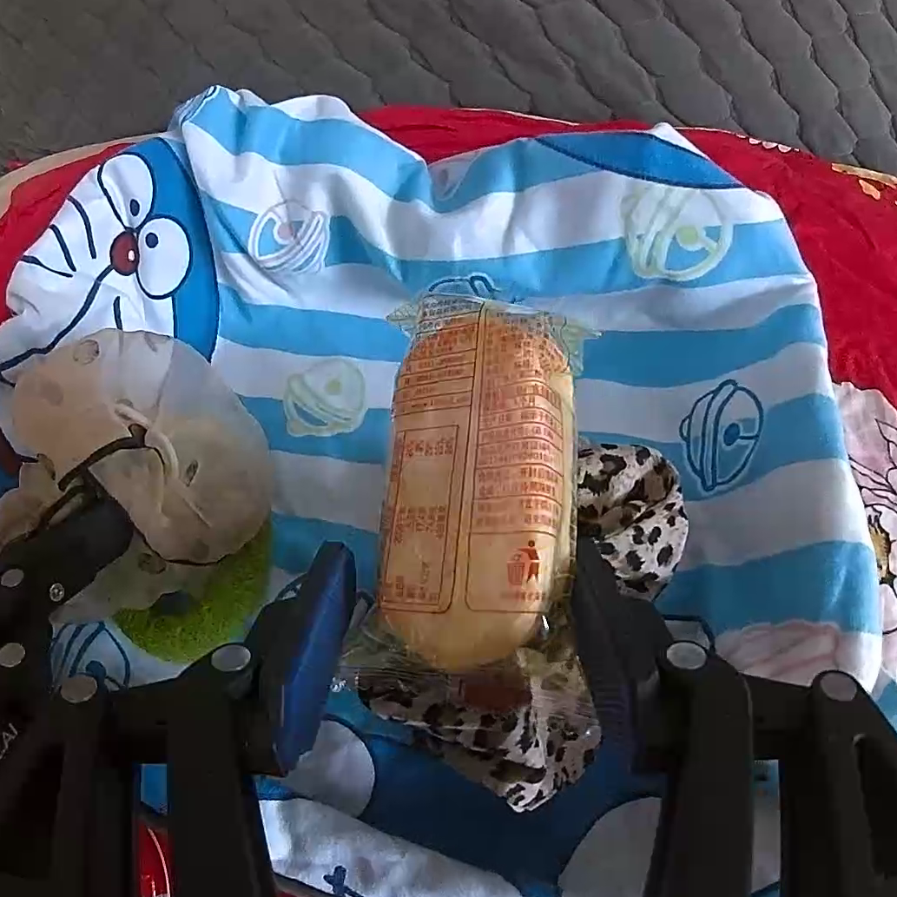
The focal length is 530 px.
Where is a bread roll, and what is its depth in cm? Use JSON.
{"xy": [482, 490], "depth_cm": 10.4}
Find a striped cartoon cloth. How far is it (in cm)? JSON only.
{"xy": [265, 234], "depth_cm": 19.4}
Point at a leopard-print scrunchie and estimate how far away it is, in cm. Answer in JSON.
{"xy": [511, 728], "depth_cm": 8.9}
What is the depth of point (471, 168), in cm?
18.2
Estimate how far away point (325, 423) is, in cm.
19.3
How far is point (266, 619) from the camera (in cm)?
8.7
